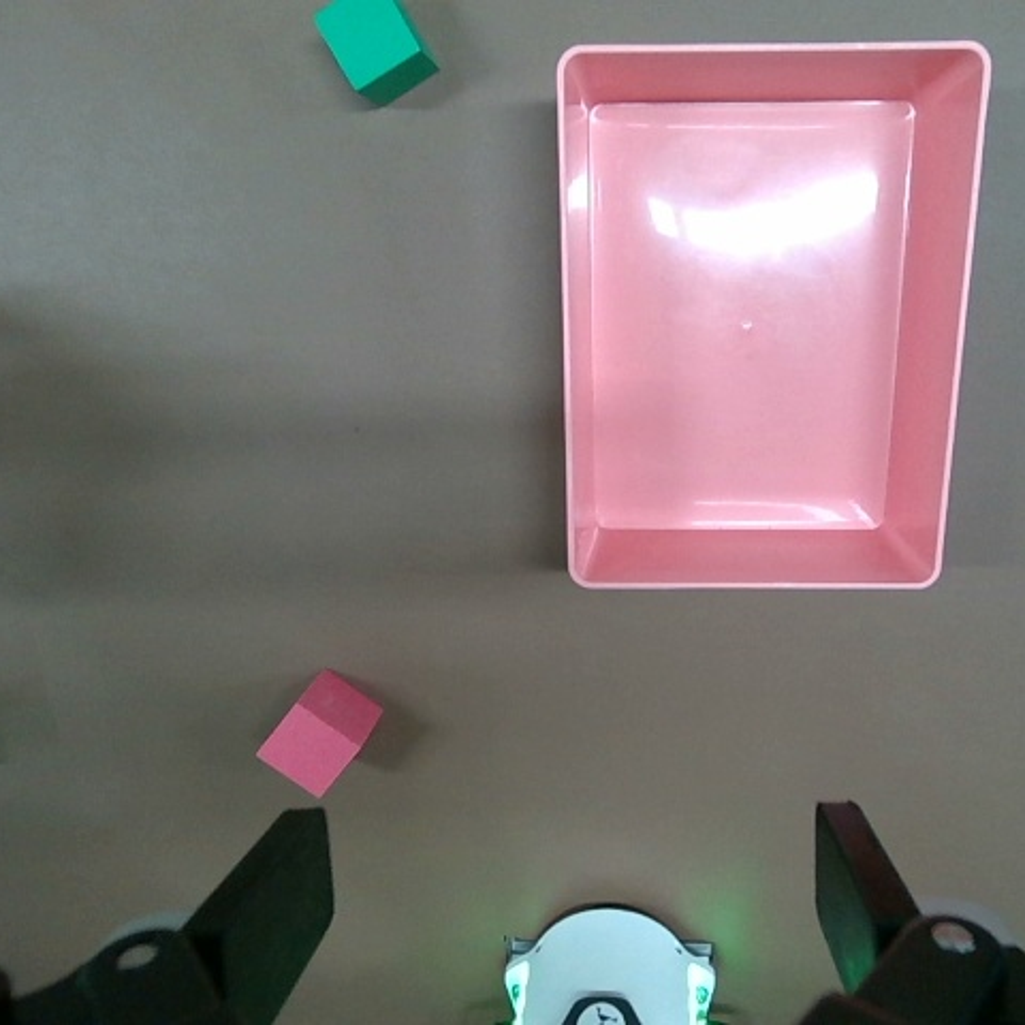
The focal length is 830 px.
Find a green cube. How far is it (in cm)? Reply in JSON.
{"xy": [383, 58], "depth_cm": 50.3}
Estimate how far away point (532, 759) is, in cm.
69.7
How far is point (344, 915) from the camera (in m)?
0.750
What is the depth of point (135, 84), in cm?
55.5
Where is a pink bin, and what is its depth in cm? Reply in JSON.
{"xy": [767, 201], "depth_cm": 56.5}
